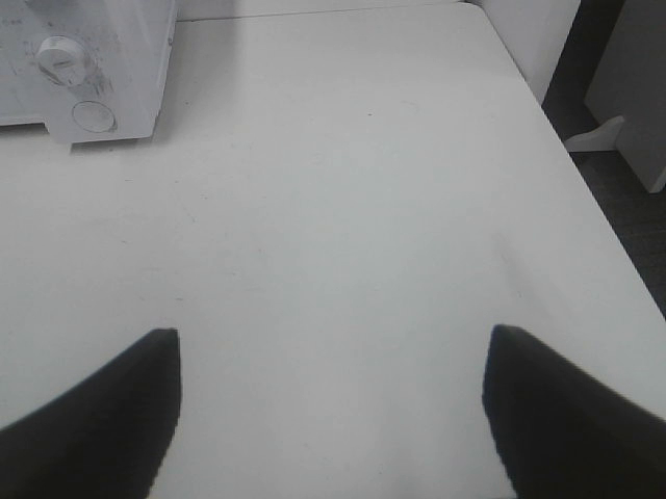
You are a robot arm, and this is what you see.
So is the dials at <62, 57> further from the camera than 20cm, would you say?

yes

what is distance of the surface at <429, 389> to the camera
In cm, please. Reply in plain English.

Close to 35.6cm.

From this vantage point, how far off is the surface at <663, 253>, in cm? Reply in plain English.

About 124.7cm from the camera.

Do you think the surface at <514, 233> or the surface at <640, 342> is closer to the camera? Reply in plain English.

The surface at <640, 342> is nearer the lens.

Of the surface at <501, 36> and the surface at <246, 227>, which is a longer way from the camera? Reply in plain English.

The surface at <501, 36> is the farther one.

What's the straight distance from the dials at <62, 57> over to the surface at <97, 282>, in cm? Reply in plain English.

Estimated: 18.0cm.

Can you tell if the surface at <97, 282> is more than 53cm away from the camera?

no

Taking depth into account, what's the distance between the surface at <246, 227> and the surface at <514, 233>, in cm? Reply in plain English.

Estimated: 23.0cm.

